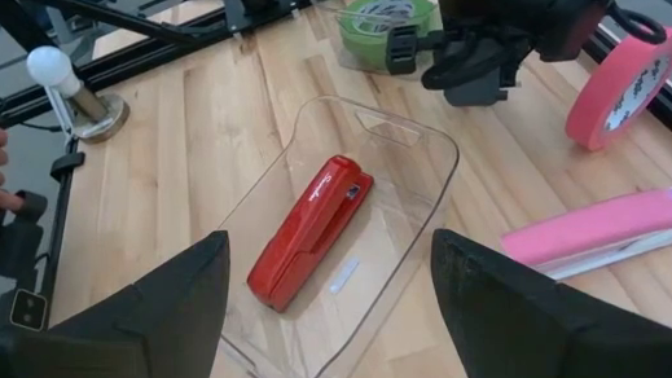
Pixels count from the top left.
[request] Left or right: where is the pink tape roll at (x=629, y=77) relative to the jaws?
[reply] My answer: right.
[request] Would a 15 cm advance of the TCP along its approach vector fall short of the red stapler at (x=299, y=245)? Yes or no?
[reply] yes
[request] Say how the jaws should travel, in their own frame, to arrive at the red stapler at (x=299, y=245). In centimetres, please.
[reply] Move 0.5 cm left, 15.2 cm down and 26.5 cm forward.
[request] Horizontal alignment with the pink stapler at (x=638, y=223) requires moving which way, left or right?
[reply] Right.
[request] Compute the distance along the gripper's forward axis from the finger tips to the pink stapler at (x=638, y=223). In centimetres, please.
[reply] About 19.4 cm along the axis.
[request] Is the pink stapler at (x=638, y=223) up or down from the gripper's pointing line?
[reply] Move the gripper down.
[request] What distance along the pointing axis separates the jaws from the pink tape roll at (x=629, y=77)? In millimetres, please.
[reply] 259 mm more.
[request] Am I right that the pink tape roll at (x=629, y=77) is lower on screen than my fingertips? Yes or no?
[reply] No.
